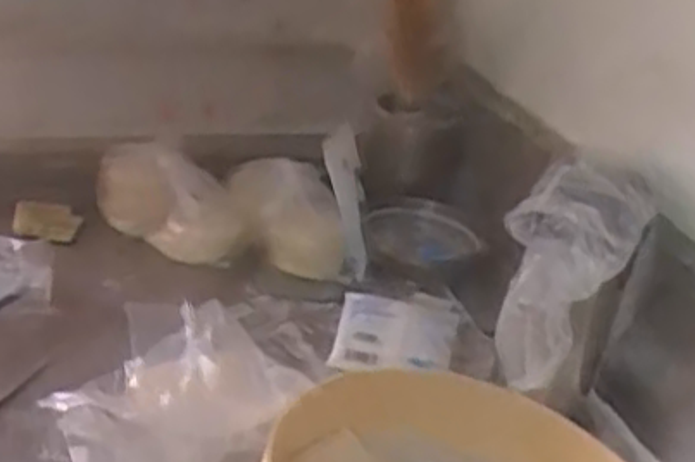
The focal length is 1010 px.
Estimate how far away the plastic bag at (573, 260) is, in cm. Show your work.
Endpoints: (636, 176), (506, 383)
True size ≈ 19.7 cm
Size in the image = √((636 - 506)² + (383 - 176)²) = 244 px
Depth = focal length × true size / size in the image = 1010 × 19.7 / 244 = 81.5 cm
